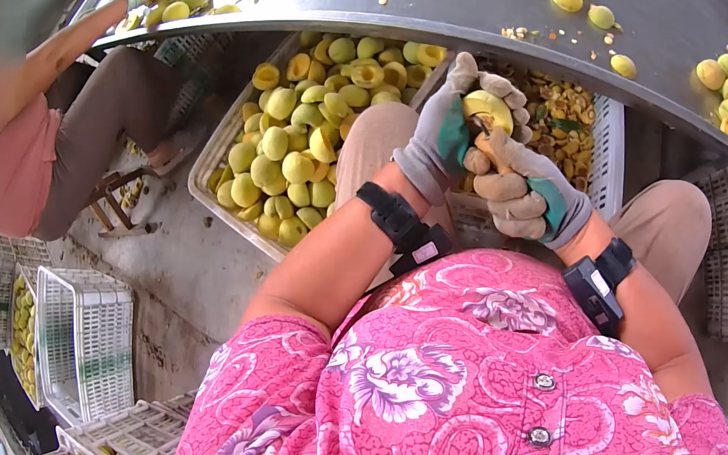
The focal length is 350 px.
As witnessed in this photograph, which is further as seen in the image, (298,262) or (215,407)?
(298,262)

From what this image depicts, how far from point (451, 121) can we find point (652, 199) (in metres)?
0.30

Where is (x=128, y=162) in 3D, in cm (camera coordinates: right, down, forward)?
(-98.5, -28.6, 119.1)

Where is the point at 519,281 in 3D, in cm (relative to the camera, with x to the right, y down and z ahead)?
(14.0, 4.8, 29.1)

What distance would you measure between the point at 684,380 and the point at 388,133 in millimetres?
449

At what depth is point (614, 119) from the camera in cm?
55.1

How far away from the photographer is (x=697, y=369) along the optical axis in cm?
19.0

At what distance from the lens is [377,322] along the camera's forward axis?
24.4 centimetres

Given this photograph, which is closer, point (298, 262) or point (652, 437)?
point (652, 437)

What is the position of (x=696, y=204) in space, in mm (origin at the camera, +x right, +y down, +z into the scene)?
(415, -42, 292)

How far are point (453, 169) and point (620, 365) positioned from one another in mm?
243

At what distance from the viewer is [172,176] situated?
41.97 inches

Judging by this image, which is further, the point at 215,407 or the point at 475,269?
the point at 475,269

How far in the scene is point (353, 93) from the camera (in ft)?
2.02

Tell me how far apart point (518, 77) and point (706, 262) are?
829 millimetres

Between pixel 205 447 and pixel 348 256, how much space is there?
212 millimetres

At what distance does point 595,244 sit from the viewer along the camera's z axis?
0.29 m

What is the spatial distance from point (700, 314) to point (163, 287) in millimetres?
1749

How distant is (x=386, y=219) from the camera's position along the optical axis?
333 millimetres

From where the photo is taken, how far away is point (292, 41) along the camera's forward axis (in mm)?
735

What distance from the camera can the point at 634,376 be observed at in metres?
0.17
